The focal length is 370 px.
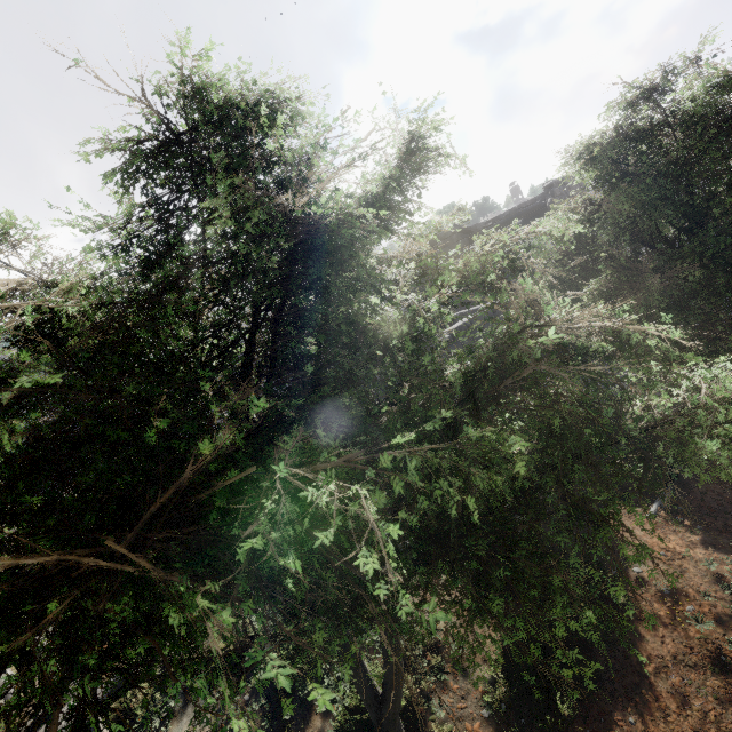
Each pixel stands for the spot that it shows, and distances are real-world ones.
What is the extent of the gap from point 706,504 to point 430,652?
6.73m

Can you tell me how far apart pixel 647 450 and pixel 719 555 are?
603cm

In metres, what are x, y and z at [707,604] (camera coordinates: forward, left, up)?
(6.17, -5.76, -4.02)

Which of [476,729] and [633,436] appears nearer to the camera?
[633,436]

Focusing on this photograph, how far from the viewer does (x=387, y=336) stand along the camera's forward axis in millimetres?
5102

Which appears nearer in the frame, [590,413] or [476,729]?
[590,413]

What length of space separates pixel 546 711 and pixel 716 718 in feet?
7.32

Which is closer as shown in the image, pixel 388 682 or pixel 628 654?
pixel 388 682

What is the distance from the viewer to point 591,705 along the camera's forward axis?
5586 mm

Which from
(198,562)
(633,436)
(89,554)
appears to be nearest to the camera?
(198,562)

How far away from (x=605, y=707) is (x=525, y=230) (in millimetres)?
7291

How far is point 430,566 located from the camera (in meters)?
2.49

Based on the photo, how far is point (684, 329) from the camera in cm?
571

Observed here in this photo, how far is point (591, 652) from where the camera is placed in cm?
631

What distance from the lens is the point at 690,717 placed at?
207 inches

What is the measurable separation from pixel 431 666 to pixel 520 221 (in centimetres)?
1922

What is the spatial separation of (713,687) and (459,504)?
244 inches

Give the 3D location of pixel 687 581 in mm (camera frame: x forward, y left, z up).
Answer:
(6637, -5838, -3909)

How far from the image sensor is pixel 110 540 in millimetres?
1277

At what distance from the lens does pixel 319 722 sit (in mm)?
6520

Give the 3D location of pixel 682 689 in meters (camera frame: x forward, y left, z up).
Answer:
(5.53, -4.78, -4.88)

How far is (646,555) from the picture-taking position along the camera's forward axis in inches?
107

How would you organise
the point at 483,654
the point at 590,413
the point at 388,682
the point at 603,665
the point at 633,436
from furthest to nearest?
the point at 483,654
the point at 603,665
the point at 388,682
the point at 633,436
the point at 590,413
